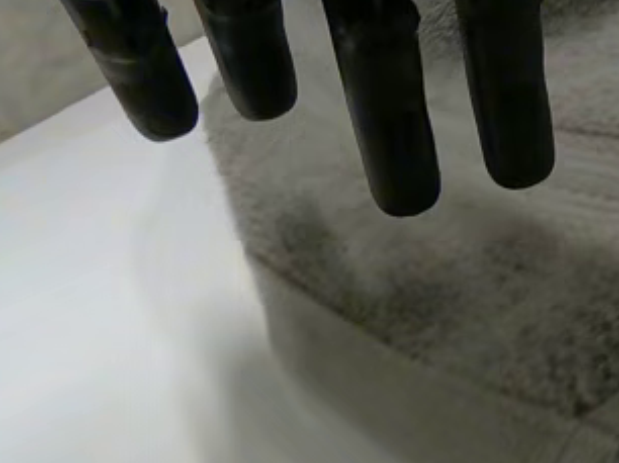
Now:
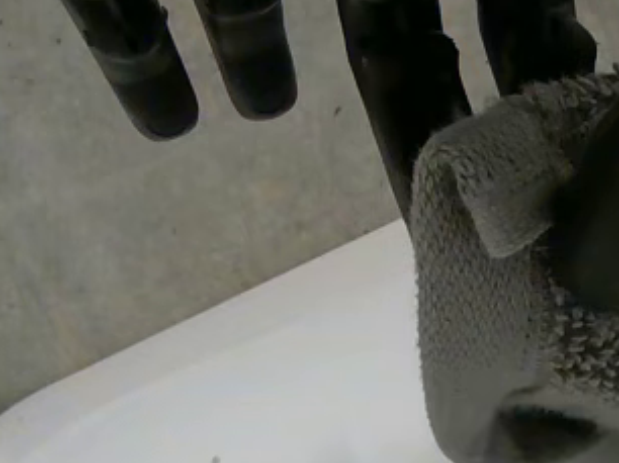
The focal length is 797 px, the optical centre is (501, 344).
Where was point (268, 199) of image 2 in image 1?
[12, 32]
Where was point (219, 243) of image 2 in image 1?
out of view
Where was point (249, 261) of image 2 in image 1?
[4, 106]
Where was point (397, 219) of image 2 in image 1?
hidden
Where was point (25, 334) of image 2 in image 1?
out of view
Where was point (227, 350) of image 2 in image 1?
out of view
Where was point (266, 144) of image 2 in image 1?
out of view
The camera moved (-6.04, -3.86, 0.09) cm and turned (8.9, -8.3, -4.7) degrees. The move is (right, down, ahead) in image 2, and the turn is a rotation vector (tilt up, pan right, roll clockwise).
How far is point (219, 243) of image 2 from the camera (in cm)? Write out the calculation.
Same point in image 1: out of view, so can't triangulate
Estimated depth: about 63.5 cm
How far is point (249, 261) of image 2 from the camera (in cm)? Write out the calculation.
Same point in image 1: (4, 106)
Lens distortion: too large to triangulate
Estimated depth: about 64.6 cm
